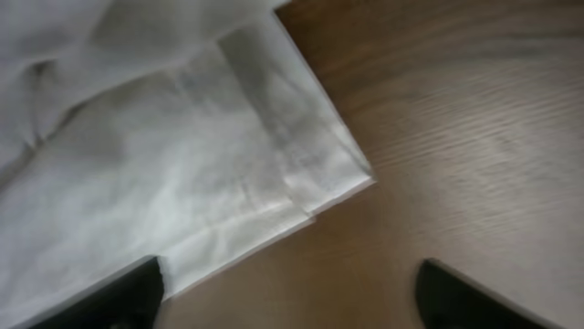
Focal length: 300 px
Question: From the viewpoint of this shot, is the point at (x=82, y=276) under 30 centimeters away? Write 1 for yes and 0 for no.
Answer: 1

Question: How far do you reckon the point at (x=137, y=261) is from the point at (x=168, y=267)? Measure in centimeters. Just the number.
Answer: 1.9

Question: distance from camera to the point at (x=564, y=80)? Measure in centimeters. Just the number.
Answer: 12.4

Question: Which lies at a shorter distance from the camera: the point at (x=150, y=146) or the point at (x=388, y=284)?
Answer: point at (x=150, y=146)

